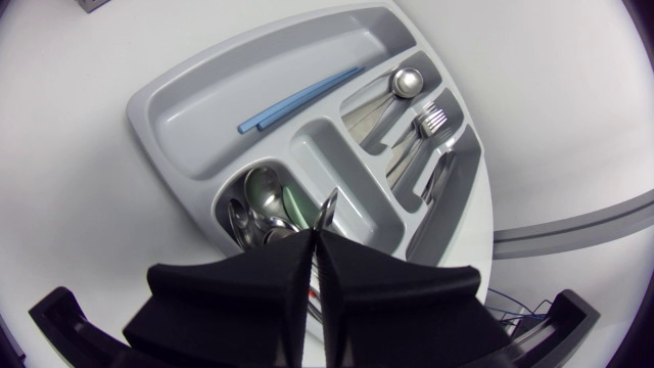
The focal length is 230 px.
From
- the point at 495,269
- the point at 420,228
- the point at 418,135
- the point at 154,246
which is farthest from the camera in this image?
the point at 495,269

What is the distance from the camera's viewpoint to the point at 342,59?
0.876ft

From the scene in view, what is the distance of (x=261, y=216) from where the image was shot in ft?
0.468

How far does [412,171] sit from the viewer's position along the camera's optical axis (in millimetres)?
265

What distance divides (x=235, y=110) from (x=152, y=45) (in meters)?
0.113

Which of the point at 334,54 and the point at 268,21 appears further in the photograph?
the point at 334,54

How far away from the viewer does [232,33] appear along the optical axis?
0.198 metres

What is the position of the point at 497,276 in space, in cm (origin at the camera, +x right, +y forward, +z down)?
(69.6, 63.2, 40.4)

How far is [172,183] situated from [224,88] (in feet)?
0.324

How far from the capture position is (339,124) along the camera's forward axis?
176 mm

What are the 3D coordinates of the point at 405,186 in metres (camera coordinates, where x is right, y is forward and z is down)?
(0.098, 0.247, 0.016)

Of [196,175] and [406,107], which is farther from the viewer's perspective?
[406,107]

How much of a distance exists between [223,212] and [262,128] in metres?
0.080

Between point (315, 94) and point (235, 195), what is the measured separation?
134 mm

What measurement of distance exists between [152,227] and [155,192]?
25 millimetres

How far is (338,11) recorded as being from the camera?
206 mm

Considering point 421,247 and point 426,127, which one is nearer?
point 421,247

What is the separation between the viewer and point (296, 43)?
8.49 inches

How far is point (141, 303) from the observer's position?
11.0 centimetres

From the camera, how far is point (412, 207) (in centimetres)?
20.8

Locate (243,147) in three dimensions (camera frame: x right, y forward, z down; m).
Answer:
(-0.058, 0.177, -0.019)

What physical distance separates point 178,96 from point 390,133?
0.206 metres

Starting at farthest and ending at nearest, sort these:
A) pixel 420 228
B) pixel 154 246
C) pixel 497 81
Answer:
pixel 497 81
pixel 420 228
pixel 154 246
